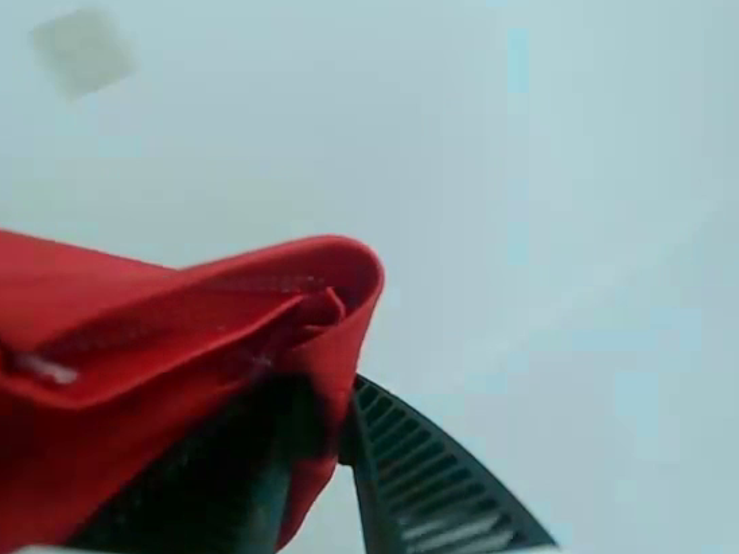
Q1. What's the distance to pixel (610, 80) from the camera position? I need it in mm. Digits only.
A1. 589

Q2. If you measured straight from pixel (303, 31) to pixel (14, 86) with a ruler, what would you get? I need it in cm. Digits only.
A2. 25.5

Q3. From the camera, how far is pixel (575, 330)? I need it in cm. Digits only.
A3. 60.5

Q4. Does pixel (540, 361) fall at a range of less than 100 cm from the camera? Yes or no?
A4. yes

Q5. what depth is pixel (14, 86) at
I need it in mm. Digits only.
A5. 523

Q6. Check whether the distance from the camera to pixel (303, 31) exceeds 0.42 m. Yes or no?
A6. yes

